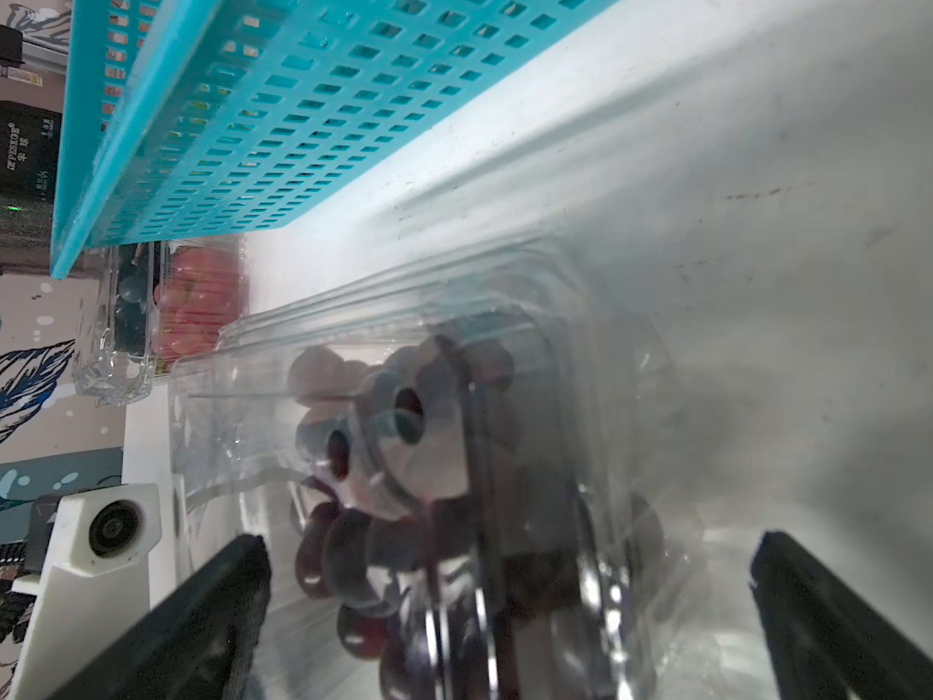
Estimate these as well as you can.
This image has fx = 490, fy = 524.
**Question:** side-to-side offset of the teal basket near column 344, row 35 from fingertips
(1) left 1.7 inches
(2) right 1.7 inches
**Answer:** (1) left 1.7 inches

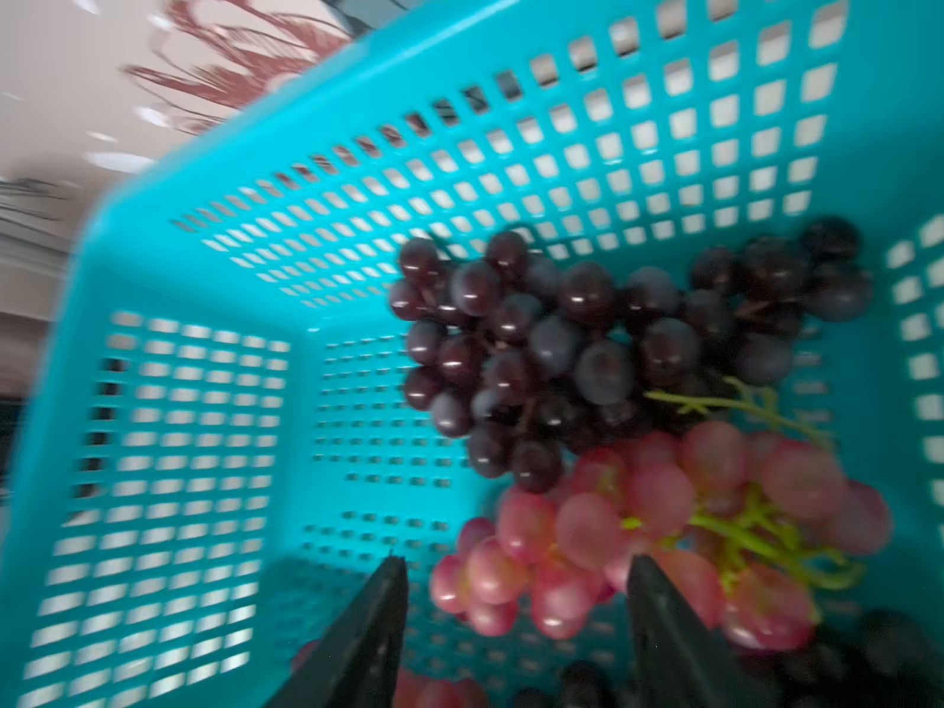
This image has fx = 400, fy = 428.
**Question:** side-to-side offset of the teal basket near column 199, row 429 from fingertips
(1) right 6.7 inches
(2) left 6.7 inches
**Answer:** (2) left 6.7 inches

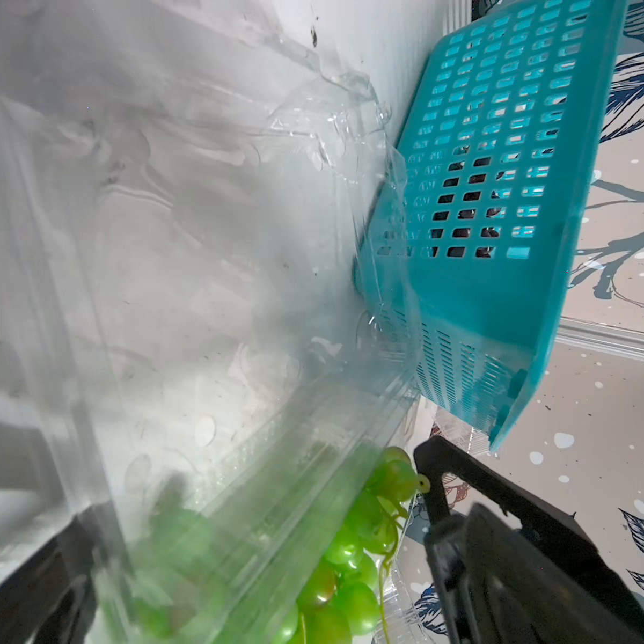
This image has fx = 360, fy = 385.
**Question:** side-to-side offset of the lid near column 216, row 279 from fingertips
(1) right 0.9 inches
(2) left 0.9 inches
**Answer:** (2) left 0.9 inches

